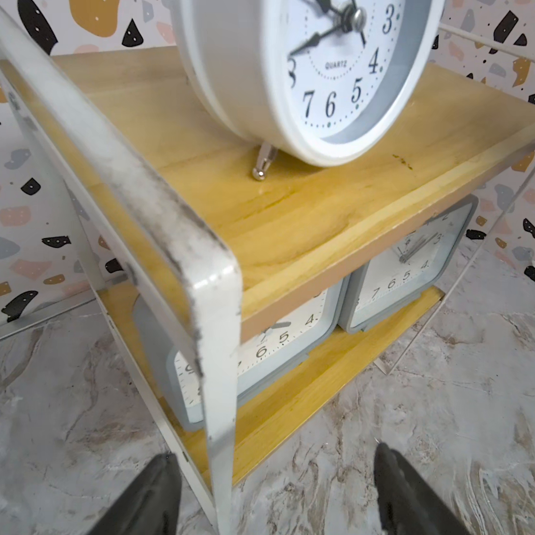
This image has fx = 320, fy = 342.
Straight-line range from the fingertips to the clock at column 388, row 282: 8.7 inches.
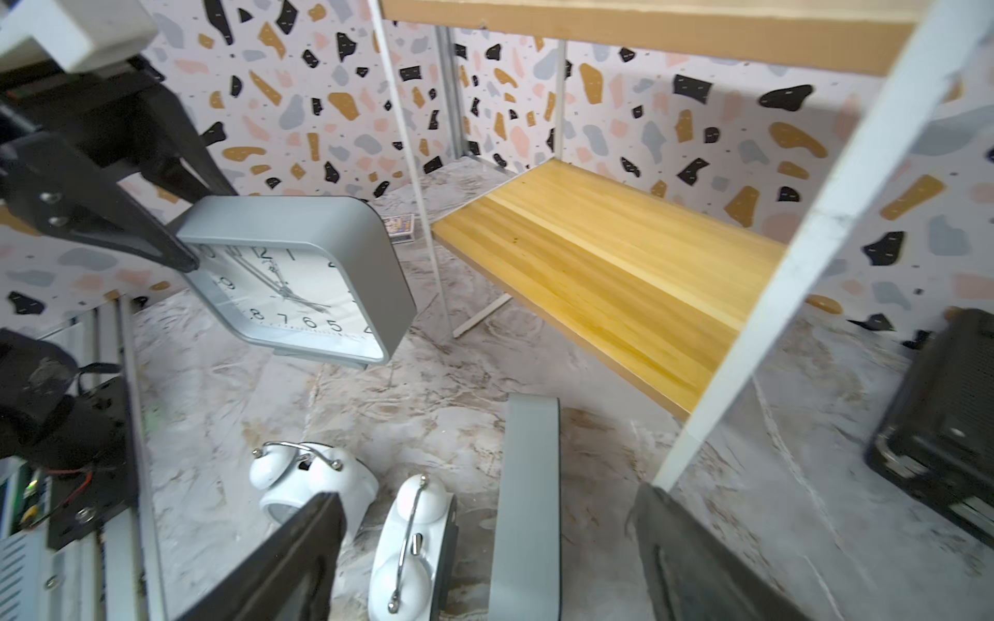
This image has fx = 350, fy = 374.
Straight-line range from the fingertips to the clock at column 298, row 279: 7.3 inches.
